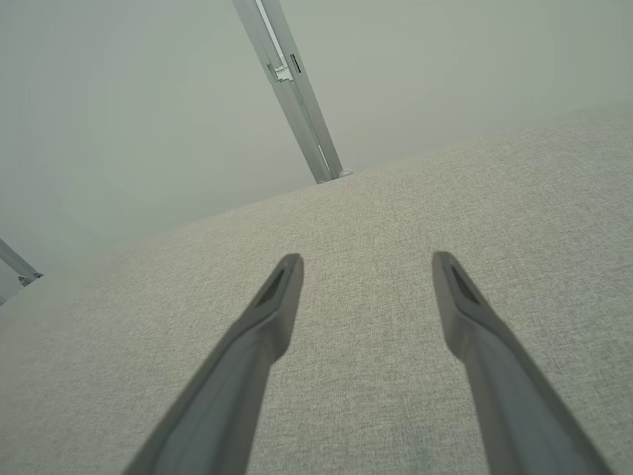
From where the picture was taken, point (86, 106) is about 75.4 cm away.
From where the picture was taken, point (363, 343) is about 20.9 cm away.
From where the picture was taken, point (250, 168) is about 78.9 cm away.
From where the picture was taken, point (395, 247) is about 26.8 cm away.
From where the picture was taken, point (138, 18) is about 63.5 cm away.
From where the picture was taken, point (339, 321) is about 23.0 cm away.
